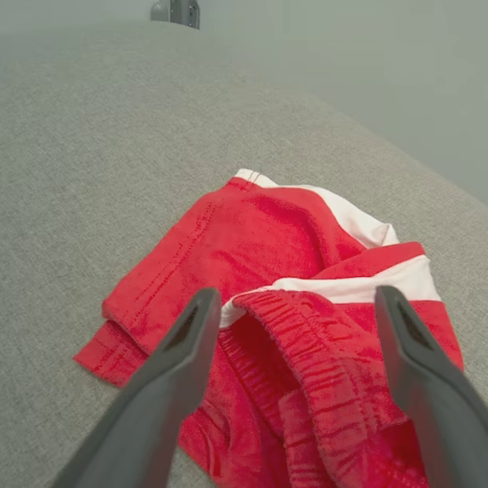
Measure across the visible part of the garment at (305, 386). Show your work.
Actual size ≈ 15.7 cm
Endpoints: (214, 480), (428, 262)
Size in the image = √((428 - 214)² + (480 - 262)²) = 305 px
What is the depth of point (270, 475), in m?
0.16
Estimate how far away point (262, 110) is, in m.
0.39
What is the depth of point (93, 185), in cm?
27.4
